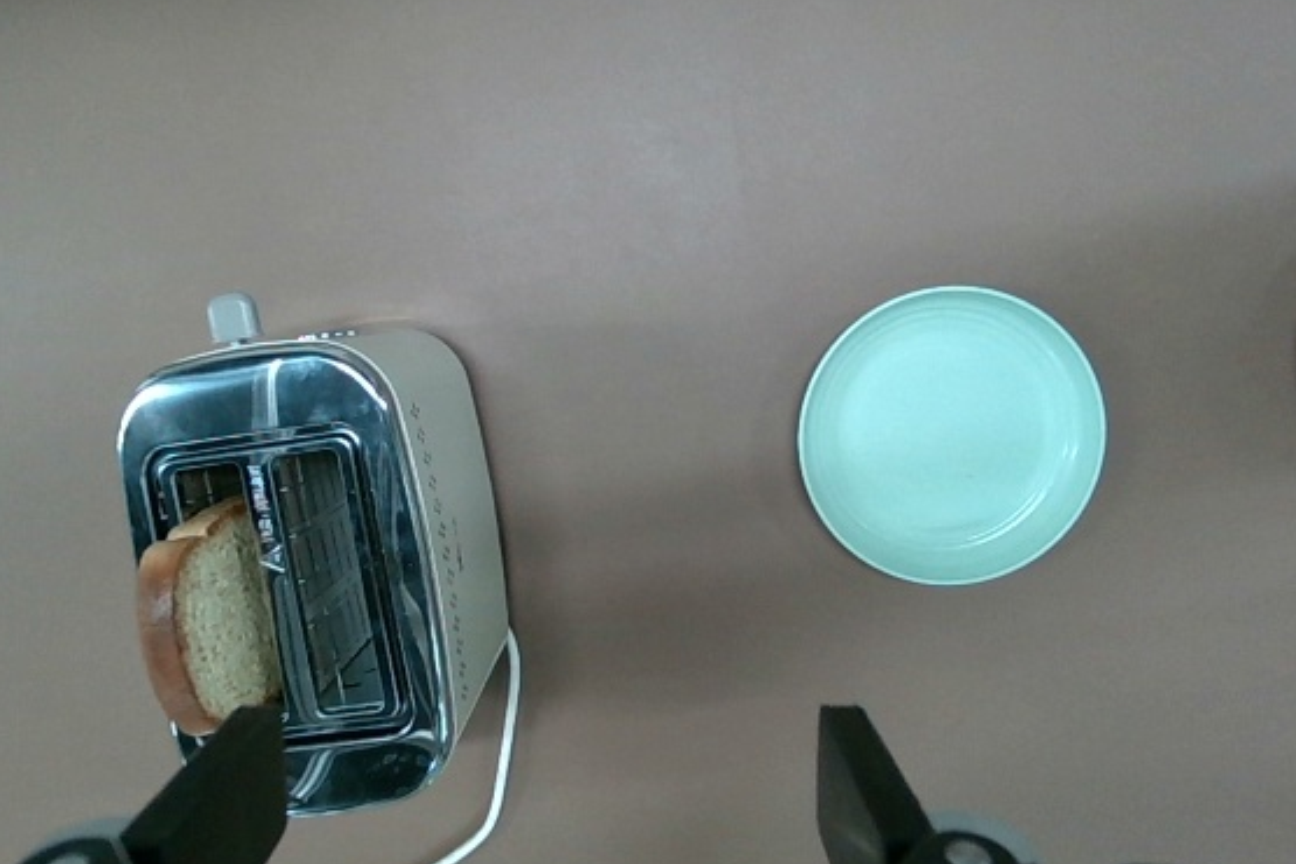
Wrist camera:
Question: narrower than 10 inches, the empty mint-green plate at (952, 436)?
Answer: Yes

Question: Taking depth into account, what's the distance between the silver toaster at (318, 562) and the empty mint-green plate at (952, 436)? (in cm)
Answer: 41 centimetres

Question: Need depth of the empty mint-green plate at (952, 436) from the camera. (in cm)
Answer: 61 centimetres

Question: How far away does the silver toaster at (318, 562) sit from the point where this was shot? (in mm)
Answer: 473 millimetres

